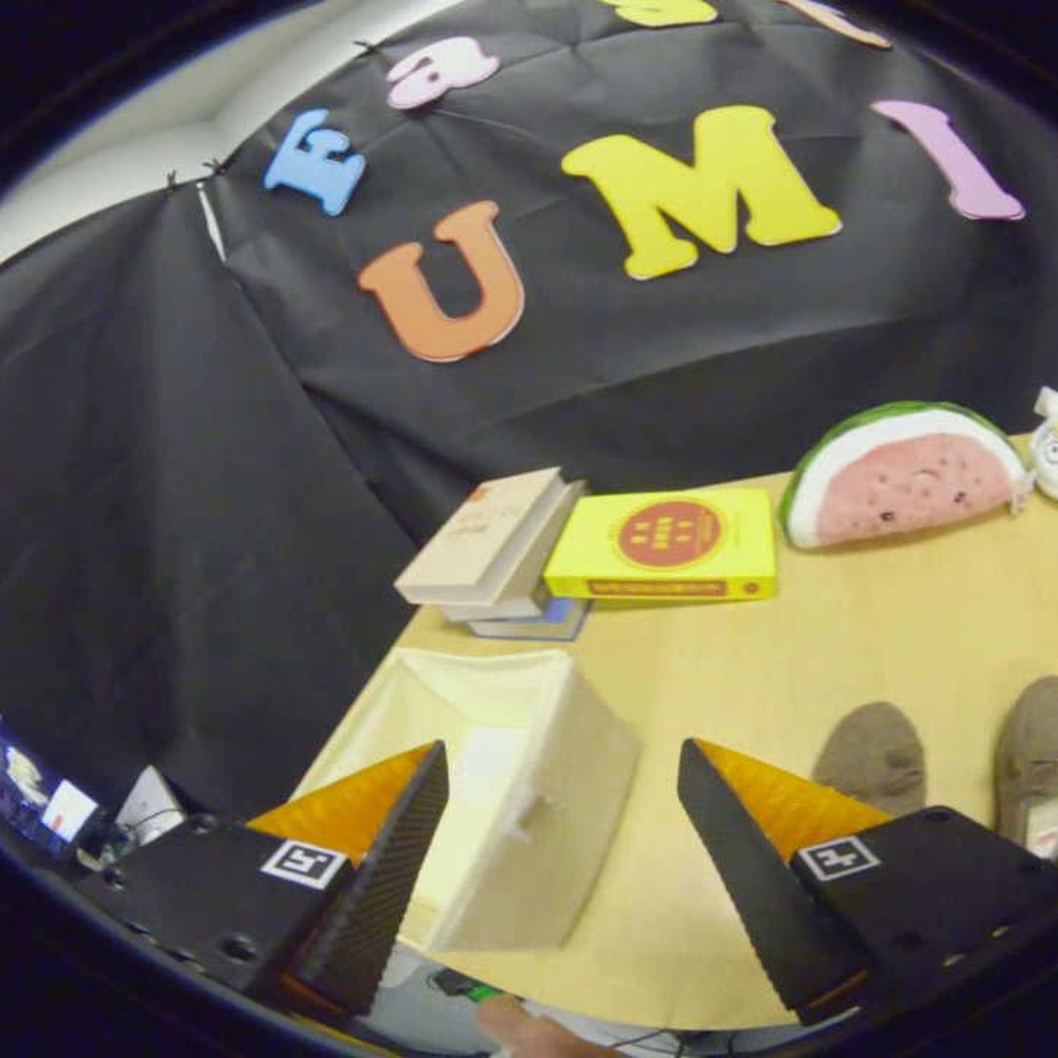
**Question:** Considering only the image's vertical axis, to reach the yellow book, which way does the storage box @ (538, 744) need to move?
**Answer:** Up

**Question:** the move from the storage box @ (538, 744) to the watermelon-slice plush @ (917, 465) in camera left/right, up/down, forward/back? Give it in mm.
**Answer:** Right 390 mm; up 233 mm; forward 142 mm

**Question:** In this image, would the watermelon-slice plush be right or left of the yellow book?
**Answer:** Right

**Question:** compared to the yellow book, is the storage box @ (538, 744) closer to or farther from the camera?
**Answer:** Closer

